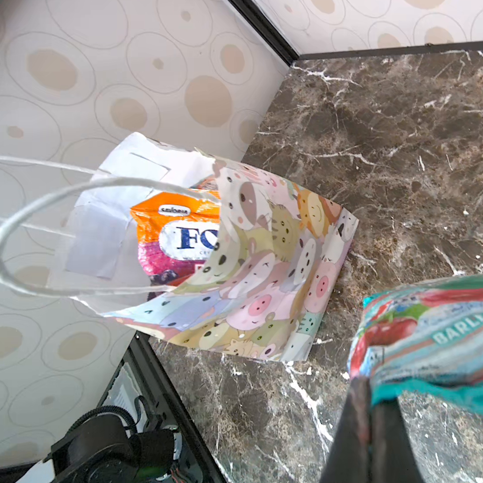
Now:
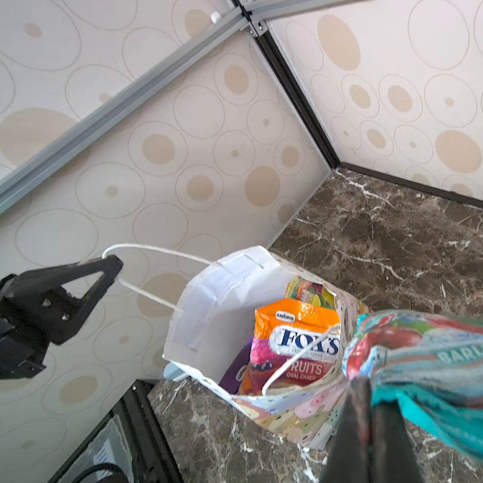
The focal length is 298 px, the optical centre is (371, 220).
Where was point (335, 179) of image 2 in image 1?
[293, 76]
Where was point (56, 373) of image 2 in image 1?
[45, 334]
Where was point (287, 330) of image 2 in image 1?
[183, 228]
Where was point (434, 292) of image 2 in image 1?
[411, 168]
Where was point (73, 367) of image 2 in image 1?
[61, 326]
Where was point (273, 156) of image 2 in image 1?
[210, 61]
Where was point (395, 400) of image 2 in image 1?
on the gripper
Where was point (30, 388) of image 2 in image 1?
[23, 352]
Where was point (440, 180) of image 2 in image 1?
[409, 33]
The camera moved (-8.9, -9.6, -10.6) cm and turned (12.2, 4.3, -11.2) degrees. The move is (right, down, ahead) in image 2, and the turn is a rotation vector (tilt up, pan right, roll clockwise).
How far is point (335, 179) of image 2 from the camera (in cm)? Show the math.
Match in image 1: (293, 76)
Lens distortion: small, but non-square pixels can throw off triangulation
Depth by eye ≈ 87.6 cm
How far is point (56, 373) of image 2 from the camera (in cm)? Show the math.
Match in image 1: (45, 334)
Lens distortion: small, but non-square pixels can throw off triangulation
Depth by eye ≈ 59.1 cm
